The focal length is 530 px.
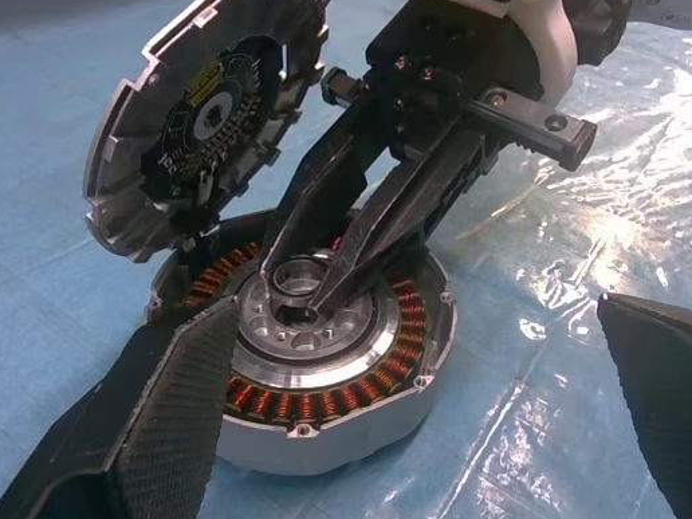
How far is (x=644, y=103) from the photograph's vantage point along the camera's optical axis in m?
0.363

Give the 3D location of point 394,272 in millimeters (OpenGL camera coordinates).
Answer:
(16, -5, -173)

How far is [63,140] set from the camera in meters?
0.294

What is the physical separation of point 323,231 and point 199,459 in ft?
0.343

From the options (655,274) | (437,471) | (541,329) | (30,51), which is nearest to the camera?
(437,471)

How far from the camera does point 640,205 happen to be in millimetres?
266

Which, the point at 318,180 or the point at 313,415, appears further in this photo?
the point at 318,180

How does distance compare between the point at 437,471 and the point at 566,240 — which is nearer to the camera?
the point at 437,471

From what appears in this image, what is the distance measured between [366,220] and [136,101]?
72mm

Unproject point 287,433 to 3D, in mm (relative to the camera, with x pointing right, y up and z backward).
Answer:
(-14, -44, -131)

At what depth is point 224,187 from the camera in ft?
0.563

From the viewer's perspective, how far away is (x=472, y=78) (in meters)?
0.157

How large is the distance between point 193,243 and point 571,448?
0.137 meters

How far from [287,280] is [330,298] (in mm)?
17

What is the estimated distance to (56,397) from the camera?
6.70 inches

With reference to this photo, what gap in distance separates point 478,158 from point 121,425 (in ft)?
0.450

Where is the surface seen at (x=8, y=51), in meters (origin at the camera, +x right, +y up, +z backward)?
(-0.243, 0.150, -0.383)

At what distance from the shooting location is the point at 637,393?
0.286 ft

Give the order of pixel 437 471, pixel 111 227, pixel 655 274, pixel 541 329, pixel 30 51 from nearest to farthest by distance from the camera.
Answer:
pixel 111 227 < pixel 437 471 < pixel 541 329 < pixel 655 274 < pixel 30 51

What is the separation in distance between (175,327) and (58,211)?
20.0 cm

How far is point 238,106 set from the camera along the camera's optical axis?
15.4 centimetres

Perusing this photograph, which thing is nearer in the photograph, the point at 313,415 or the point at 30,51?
the point at 313,415

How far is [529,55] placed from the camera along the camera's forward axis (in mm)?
164
